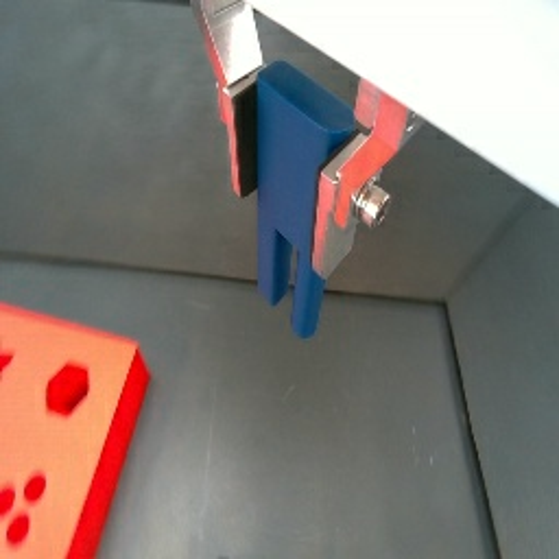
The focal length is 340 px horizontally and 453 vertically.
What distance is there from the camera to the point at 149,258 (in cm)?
38.2

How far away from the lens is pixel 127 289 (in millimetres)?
379

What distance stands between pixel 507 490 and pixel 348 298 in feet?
0.638

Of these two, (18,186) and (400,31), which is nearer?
(400,31)

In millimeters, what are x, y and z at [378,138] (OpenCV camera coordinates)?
(30, -30, 97)

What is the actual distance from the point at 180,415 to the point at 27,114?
0.286 metres

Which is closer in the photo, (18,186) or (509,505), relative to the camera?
(509,505)

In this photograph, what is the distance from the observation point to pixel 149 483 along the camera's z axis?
29.5 cm

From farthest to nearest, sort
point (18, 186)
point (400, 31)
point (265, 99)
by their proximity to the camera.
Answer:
point (18, 186), point (265, 99), point (400, 31)

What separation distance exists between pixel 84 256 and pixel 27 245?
2.54 inches

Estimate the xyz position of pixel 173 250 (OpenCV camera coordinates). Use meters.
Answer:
(-0.111, -0.025, 0.380)

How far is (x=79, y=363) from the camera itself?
28.7 cm

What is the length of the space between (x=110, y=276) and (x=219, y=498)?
22.1 centimetres

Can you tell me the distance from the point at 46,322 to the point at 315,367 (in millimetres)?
254

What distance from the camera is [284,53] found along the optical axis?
1.120 feet

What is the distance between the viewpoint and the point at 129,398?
29.6cm

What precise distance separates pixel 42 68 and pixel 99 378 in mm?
251

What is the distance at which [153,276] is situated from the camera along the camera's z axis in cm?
38.9

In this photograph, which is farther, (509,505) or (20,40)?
(20,40)

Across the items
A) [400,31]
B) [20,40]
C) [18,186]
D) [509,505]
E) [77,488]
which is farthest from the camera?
[18,186]

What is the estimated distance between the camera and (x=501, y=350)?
32.9cm

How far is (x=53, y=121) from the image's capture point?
0.355 metres

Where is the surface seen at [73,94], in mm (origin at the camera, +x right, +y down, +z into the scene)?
(-208, -144, 350)
